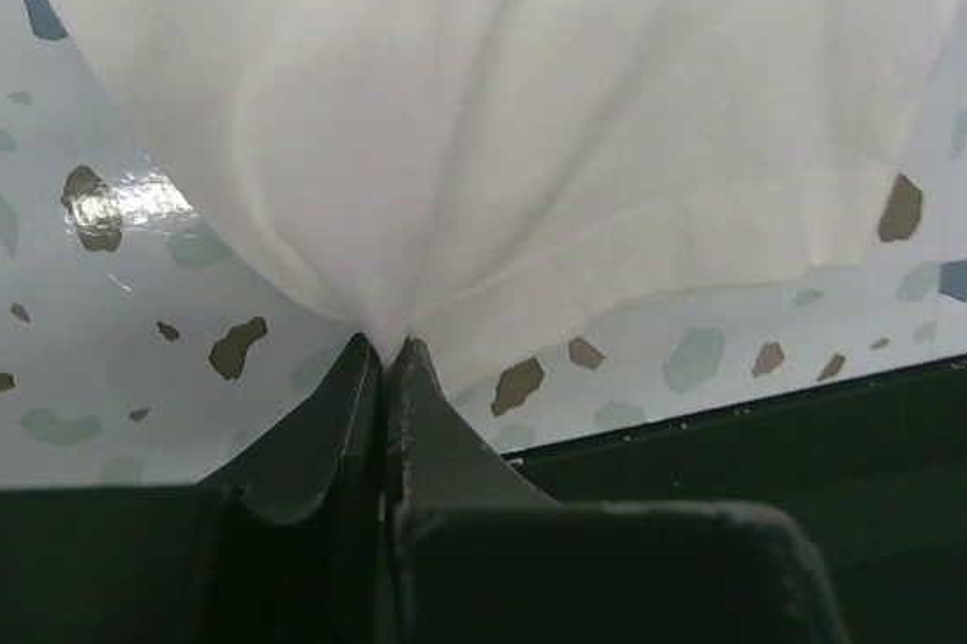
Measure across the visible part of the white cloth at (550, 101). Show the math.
Real size ≈ 19.0 cm
Opposite edges: (118, 101), (920, 101)
Size in the image = 920 - 118 = 802 px
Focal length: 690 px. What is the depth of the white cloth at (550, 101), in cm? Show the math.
Depth = focal length · real size / size in the image = 690 · 19.0 / 802 = 16.3 cm
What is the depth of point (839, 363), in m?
0.19
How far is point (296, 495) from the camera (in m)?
0.07
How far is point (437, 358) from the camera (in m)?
0.18
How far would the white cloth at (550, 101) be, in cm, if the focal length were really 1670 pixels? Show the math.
Depth = focal length · real size / size in the image = 1670 · 19.0 / 802 = 39.6 cm
